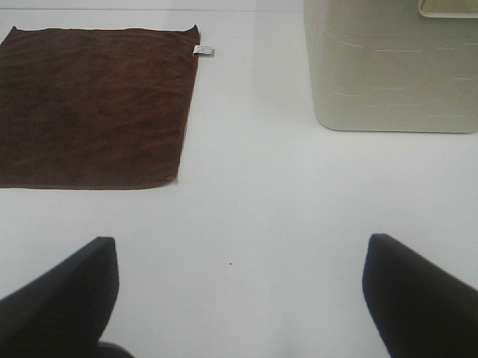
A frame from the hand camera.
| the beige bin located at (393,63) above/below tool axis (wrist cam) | 32 mm up |
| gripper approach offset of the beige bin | 304 mm |
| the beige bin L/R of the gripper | Right |
